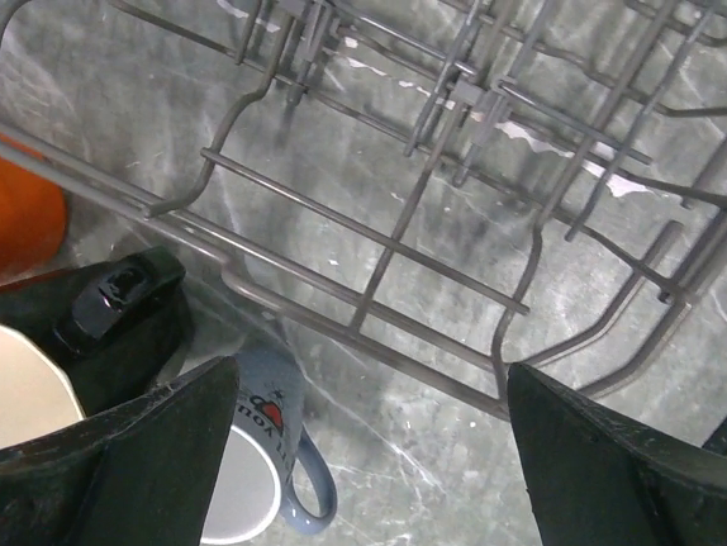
- A person facing the same way as the camera: which side of the orange mug at <17, 208> is the light grey mug at <267, 437> on for them, right or left?
= right
- With x increasing to the right across the image, is the x-coordinate of the orange mug at <17, 208> less than that of the light grey mug at <267, 437>?
= yes
